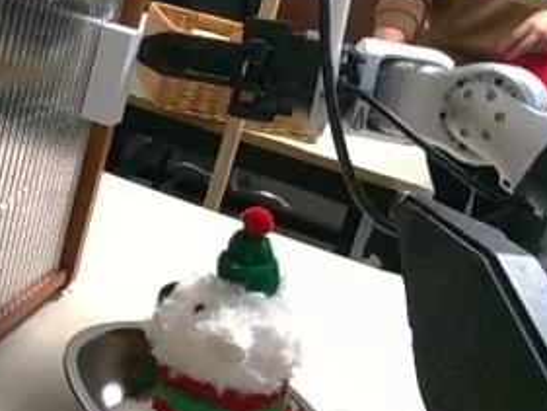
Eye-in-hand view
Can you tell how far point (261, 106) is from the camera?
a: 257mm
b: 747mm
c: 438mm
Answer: c
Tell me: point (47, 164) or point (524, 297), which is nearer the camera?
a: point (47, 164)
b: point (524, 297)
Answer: b
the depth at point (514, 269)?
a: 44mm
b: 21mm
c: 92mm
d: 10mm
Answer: c
